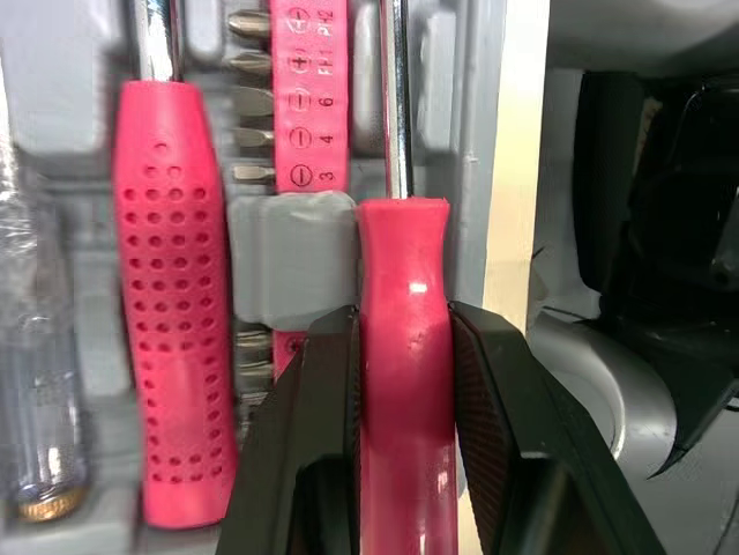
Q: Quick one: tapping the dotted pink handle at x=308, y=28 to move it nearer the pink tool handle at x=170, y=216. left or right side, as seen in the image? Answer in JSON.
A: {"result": "right"}
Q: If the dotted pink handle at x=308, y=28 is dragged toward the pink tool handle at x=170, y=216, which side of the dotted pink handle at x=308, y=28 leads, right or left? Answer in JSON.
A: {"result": "left"}
